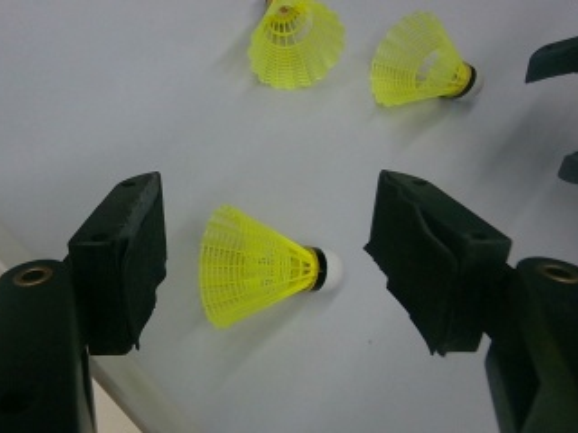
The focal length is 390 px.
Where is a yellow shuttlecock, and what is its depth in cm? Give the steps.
Location: (282, 275)
Edge pixels: (242, 318), (281, 234)
Span in the image = √((281 - 242)² + (318 - 234)²) = 93 px
Actual span ≈ 5.0 cm
Distance from the camera = focal length × actual span / span in the image = 390 × 5.0 / 93 = 21.0 cm
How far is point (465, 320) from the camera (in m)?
0.08
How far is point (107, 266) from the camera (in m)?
0.07
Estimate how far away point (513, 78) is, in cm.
33.5
